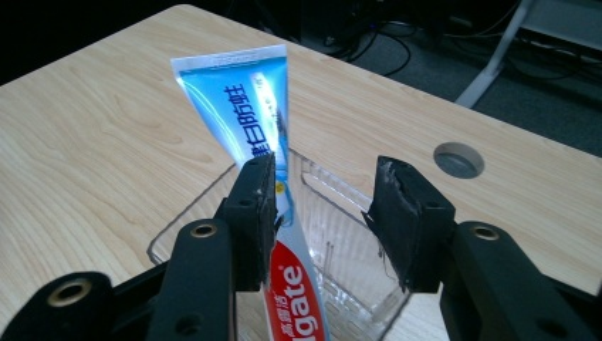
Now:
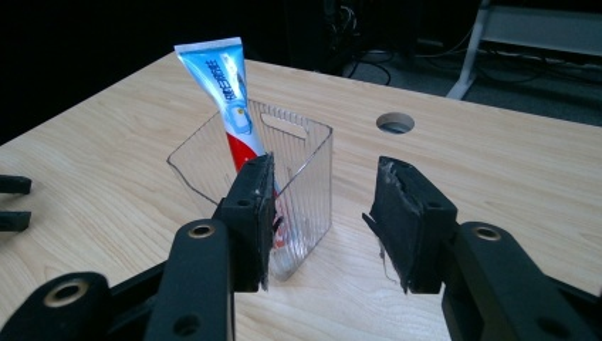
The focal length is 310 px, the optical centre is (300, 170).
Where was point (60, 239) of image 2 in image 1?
out of view
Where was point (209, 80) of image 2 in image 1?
[228, 125]
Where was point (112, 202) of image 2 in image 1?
[75, 232]
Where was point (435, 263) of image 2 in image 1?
on the gripper
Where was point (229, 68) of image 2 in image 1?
[263, 102]
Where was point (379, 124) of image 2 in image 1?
[435, 155]
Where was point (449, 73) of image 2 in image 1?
[474, 58]
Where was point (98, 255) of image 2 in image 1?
hidden
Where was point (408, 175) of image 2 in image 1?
on the gripper
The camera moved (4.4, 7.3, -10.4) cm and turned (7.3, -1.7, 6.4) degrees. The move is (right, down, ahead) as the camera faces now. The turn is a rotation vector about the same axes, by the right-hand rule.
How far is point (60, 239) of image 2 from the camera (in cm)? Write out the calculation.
In image 1: out of view, so can't triangulate
Depth by eye ≈ 34.5 cm
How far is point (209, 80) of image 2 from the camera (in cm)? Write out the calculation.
In image 1: (228, 125)
Lens distortion: small
Corrected for the turn = (228, 125) rotated by (-7.3, 1.7, -6.4) degrees = (236, 173)
Disparity in y = 173 − 80 = 93 px
Pixels from centre = 173 − 170 = 3 px
Depth = (focal length × move down − pixels from centre × move ahead) / disparity = (310 × 7.3 − 3 × (-10.4)) / 93 = (2263 − (-31.2)) / 93 = 2294.2 / 93 = 24.7 cm
